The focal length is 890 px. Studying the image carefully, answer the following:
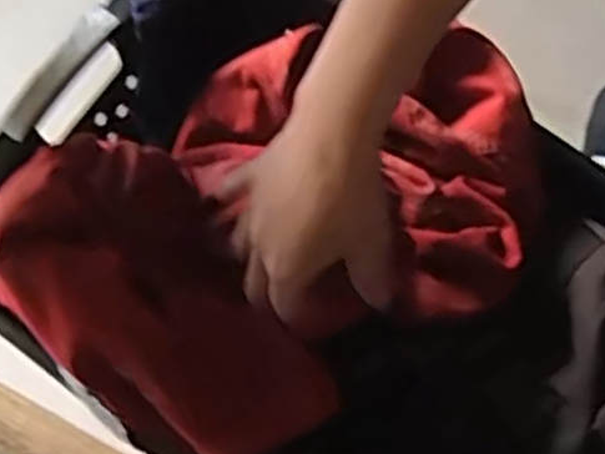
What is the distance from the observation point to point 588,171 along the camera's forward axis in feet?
2.407

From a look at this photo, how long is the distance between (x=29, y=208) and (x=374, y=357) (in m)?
0.273

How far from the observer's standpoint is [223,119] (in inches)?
28.31

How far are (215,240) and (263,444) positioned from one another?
0.167 metres

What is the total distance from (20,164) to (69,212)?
0.248 feet

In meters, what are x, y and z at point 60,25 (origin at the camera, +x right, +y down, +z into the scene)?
(-0.281, -0.234, 1.023)

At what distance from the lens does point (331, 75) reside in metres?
0.428

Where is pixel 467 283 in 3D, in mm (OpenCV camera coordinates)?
(124, 43, 687)

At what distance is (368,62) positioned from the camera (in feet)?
1.375

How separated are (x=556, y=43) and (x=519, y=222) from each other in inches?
17.14

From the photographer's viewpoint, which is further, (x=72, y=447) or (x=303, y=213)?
(x=72, y=447)

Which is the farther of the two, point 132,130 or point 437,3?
point 132,130

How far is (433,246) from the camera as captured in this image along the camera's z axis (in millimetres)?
675

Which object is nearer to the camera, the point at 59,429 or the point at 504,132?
the point at 504,132

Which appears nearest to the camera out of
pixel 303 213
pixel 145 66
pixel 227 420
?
pixel 303 213

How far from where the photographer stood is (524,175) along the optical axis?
0.702 meters

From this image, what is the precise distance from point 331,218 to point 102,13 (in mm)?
337

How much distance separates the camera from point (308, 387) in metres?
0.605

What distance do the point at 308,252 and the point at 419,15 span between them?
13.7 cm

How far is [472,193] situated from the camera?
27.37 inches

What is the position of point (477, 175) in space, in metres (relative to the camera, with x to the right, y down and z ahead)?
(0.134, -0.040, 0.700)

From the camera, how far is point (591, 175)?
0.735 meters

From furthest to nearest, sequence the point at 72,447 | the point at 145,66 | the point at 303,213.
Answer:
the point at 72,447, the point at 145,66, the point at 303,213
